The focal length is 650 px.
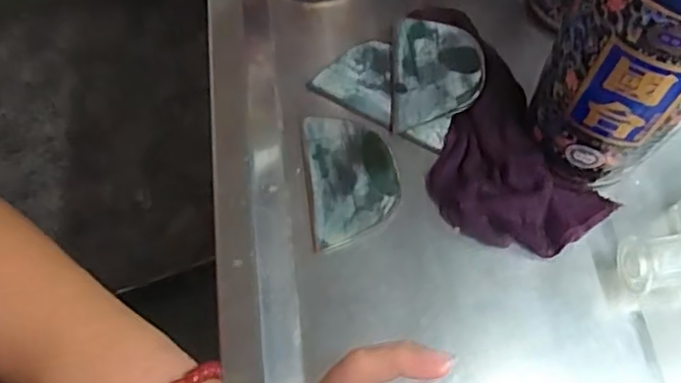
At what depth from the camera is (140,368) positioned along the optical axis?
0.290 metres

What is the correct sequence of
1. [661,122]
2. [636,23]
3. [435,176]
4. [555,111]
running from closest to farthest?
[636,23], [661,122], [555,111], [435,176]

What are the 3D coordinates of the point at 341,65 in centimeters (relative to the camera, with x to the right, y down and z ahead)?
(0.1, -8.5, 43.7)

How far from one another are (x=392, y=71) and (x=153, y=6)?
89.9 cm

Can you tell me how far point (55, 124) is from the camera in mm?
1116

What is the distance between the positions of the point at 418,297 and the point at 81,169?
0.895 metres

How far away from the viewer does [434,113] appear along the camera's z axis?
0.416 meters

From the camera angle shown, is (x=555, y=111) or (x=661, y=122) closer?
(x=661, y=122)

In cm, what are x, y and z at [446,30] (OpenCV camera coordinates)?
(7.1, -10.7, 43.1)

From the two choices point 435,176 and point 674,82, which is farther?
point 435,176

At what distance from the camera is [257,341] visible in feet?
1.172

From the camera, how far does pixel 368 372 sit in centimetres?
26.0

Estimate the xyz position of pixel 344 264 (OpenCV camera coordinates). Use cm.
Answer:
(0.2, 4.3, 38.2)

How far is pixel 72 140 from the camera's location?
1122 mm

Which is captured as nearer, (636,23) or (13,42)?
(636,23)

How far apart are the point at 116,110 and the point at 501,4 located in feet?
2.714

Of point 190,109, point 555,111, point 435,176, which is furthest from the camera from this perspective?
point 190,109

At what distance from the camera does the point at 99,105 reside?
1.159m

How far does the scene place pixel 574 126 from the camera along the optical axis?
1.183 ft

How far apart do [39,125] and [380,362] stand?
40.47 inches

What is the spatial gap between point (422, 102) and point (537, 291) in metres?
0.138

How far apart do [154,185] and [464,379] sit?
2.719 ft

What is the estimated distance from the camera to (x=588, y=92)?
336 mm
